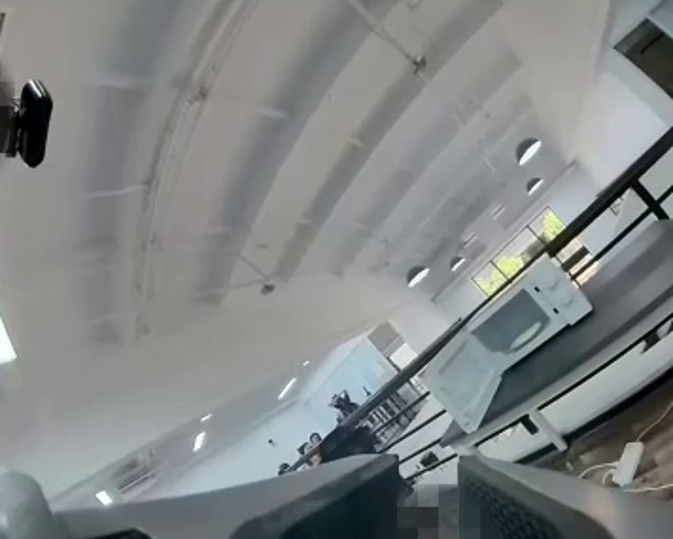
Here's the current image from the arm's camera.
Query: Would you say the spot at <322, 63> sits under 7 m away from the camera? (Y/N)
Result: Y
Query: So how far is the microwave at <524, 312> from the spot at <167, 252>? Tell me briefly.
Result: I'd say 3.64 m.
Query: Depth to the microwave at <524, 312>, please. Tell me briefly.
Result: That's 0.88 m.
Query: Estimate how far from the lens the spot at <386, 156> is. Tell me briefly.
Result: The camera is 4.35 m from the spot at <386, 156>.
